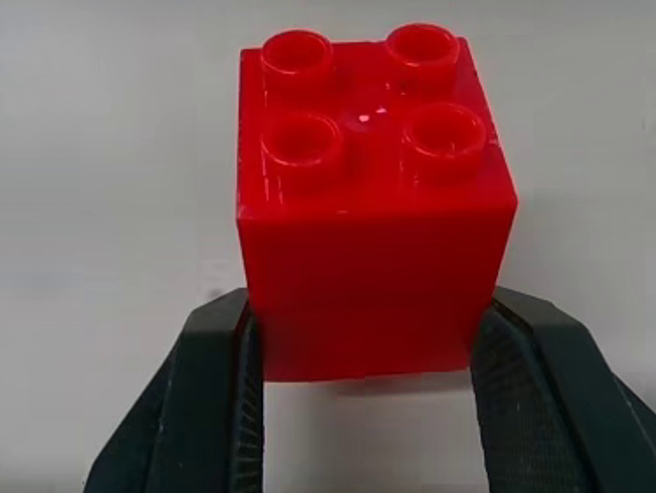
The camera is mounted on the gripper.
hey which is further back, the spot at pixel (200, 428) or the spot at pixel (249, 100)

The spot at pixel (249, 100).

Let me know the depth of the spot at pixel (314, 264). A rough figure will do. Spell it out.

Eighty millimetres.

How far away from the viewer does the spot at pixel (392, 281) sit? A rough figure will do. Spell it out.

Eighty-three millimetres.

Report the depth value at the cube at pixel (374, 214). A rough figure will do. Spell it out.

Seventy-six millimetres.

How far back from the lens is the spot at pixel (490, 137)? A rough figure will do. Spell it out.

Eighty-two millimetres.

how far between the spot at pixel (392, 281) and the cube at pixel (374, 214)
A rough figure will do. Spell it out.

Eleven millimetres.

Find the real distance, not the image one, between the spot at pixel (314, 264) and the spot at pixel (269, 57). A rough figure will do. Spell it out.

Twenty-six millimetres.

